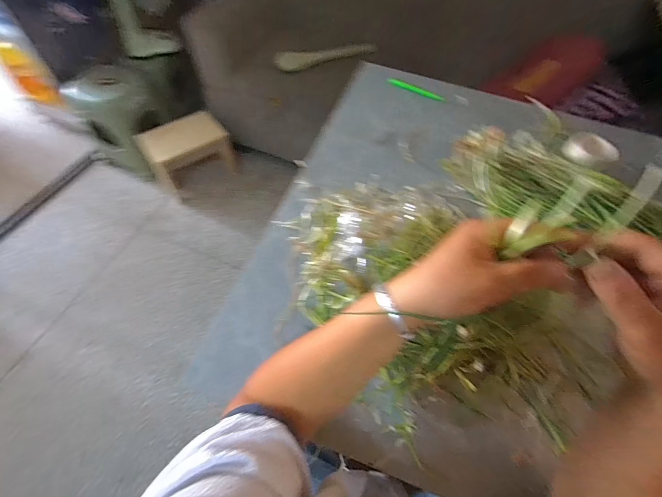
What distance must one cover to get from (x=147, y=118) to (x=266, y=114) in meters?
0.546

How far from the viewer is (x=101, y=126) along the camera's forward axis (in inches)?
50.93

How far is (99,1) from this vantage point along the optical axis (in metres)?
1.224

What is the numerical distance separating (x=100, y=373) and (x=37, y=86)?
1350 millimetres

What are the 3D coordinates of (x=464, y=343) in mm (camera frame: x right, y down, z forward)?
(172, 123, 398)

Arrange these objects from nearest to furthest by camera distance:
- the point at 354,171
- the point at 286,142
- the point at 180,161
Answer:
1. the point at 354,171
2. the point at 180,161
3. the point at 286,142

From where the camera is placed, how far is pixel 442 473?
34.9 centimetres

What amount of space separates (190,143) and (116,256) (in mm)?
555

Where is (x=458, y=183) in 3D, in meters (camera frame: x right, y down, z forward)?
(0.242, -0.122, 0.585)

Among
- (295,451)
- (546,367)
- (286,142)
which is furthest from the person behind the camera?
(286,142)

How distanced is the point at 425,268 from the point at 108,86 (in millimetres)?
1542

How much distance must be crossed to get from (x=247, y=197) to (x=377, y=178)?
1.032 metres

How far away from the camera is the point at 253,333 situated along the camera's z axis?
0.416m

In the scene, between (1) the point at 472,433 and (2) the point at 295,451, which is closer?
(2) the point at 295,451

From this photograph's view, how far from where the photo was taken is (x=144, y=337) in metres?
1.063

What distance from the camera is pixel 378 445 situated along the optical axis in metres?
0.363

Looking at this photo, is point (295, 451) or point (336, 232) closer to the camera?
point (295, 451)

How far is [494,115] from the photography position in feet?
2.306

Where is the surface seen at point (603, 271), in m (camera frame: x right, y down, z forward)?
(0.177, 0.015, 0.200)

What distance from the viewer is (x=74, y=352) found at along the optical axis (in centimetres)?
103.1

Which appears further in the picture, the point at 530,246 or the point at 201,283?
the point at 201,283

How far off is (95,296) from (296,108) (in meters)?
1.166

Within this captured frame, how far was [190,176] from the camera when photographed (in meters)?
1.397
